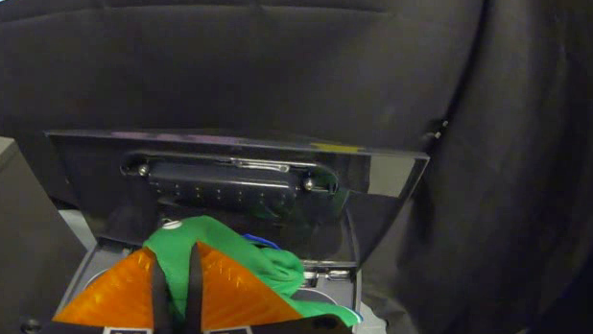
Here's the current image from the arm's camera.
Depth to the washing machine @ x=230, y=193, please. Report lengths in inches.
10.6 in
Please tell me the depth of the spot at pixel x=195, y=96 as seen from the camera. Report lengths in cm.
71.3 cm
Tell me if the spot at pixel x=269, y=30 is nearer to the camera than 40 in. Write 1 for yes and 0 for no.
1
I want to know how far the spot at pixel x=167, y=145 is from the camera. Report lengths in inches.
9.8 in
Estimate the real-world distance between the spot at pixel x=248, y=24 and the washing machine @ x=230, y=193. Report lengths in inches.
19.8 in
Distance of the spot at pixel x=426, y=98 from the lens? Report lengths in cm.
83.9 cm
